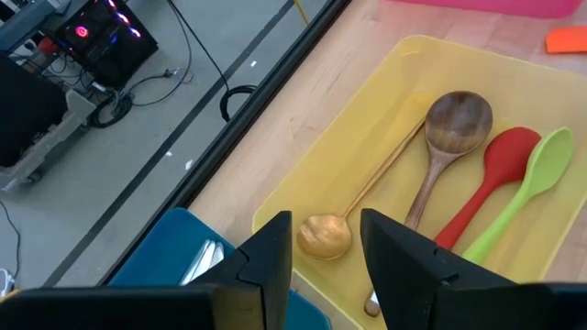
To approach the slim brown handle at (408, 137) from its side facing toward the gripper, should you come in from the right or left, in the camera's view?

left

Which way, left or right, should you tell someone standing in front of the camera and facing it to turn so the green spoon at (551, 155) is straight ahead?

left

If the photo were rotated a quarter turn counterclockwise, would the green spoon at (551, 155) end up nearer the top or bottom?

top

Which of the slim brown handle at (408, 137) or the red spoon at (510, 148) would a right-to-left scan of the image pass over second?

the slim brown handle

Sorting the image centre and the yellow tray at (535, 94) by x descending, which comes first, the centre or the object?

the object

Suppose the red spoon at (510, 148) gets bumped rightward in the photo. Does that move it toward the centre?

no

